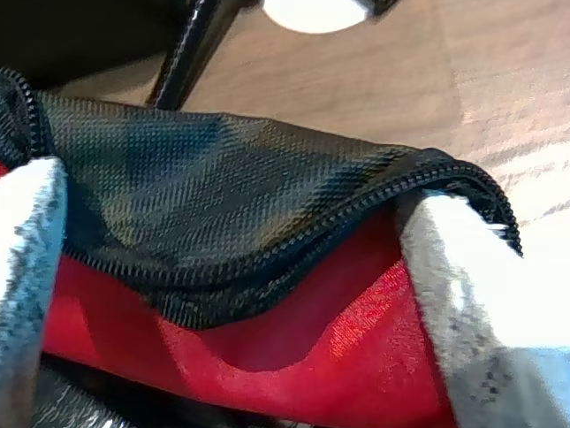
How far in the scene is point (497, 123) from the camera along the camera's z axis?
0.360 m

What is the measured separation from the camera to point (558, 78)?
1.168ft

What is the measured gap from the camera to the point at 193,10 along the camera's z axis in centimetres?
41.7

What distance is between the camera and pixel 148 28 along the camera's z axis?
0.414 m

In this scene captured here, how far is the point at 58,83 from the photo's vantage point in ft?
1.545

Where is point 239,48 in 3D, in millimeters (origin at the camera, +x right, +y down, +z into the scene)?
(-35, -125, 436)

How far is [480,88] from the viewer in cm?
36.9

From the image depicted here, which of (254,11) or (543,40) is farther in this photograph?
(254,11)

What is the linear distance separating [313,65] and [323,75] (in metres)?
0.012

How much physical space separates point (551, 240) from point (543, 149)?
5.2cm

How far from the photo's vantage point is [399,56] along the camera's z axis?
392 mm

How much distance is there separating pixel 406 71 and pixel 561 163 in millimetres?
107

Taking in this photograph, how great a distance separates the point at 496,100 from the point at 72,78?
32.3 cm

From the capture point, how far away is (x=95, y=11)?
0.386 m

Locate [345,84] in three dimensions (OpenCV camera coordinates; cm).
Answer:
(3.9, -8.7, 39.9)

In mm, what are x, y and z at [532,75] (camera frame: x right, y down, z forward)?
(140, -80, 361)

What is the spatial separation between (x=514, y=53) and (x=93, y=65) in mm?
304

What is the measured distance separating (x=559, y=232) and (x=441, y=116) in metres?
0.094

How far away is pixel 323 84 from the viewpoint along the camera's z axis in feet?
1.329
